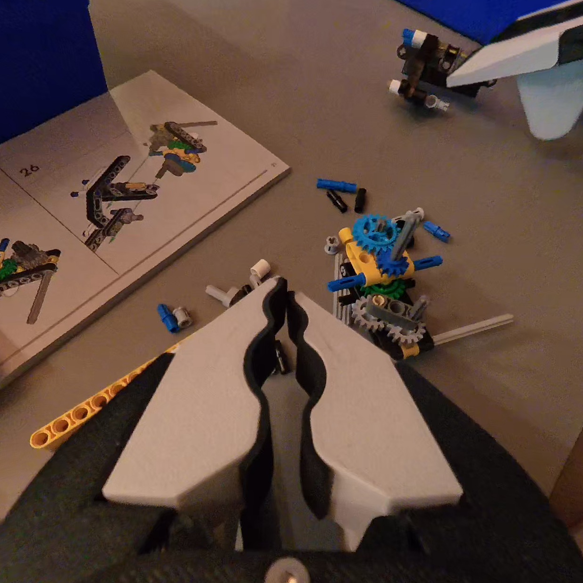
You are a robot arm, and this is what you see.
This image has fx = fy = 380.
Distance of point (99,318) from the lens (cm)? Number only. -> 18.0
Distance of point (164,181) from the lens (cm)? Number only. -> 22.3
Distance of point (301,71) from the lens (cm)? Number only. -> 29.6
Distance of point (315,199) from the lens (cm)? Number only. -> 23.2
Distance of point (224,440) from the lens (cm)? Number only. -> 7.2
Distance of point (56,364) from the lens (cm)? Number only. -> 16.7
